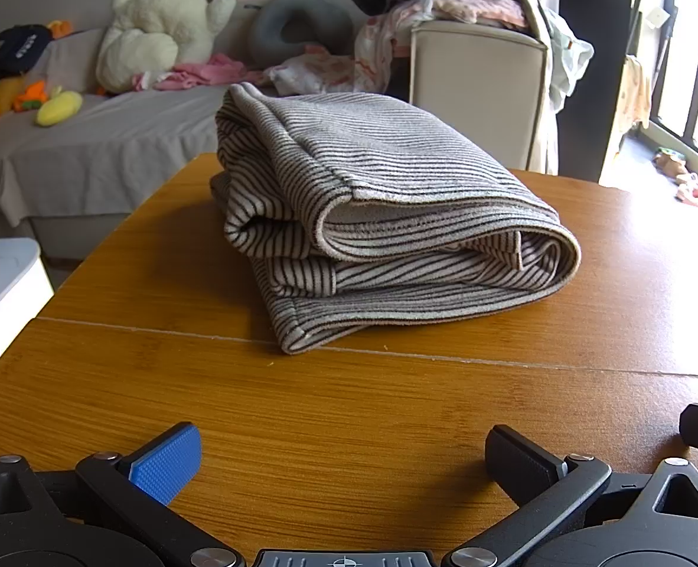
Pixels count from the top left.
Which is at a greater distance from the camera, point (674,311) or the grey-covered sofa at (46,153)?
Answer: The grey-covered sofa at (46,153)
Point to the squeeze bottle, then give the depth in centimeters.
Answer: Squeeze bottle not visible
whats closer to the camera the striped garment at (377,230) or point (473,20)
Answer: The striped garment at (377,230)
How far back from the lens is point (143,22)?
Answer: ~115.8 cm
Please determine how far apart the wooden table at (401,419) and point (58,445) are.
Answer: ~13.9 cm
